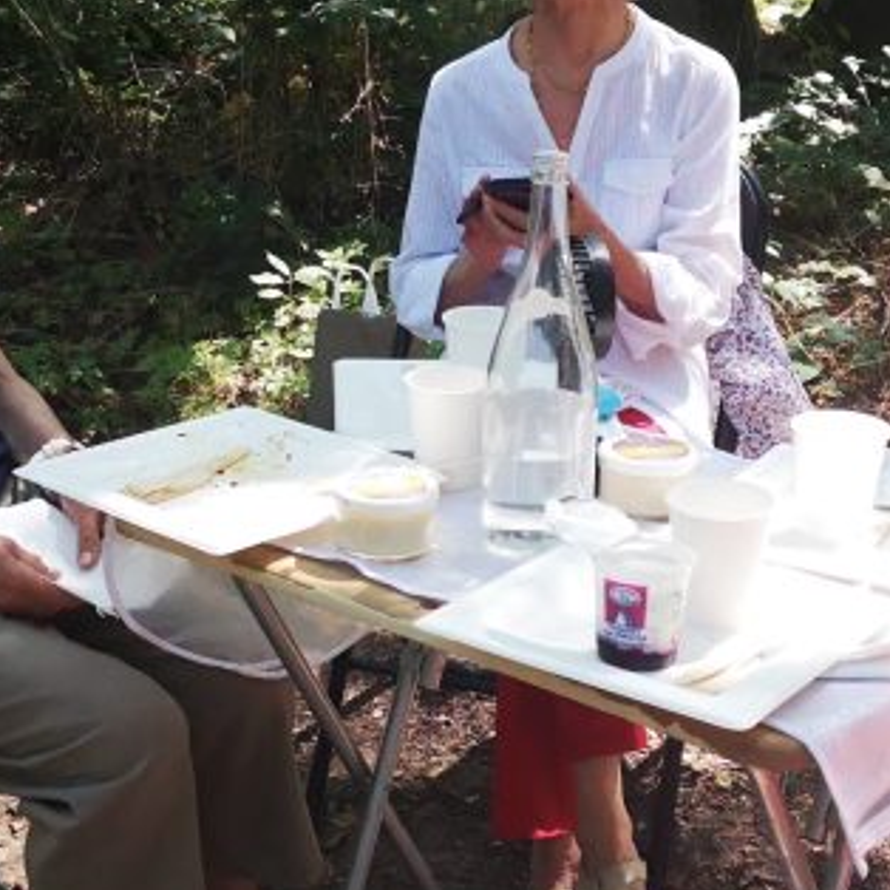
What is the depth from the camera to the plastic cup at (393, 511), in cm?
185.5
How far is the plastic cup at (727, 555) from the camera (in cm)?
169.6
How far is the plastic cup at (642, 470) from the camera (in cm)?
197.6
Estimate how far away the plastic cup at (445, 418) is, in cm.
205.5
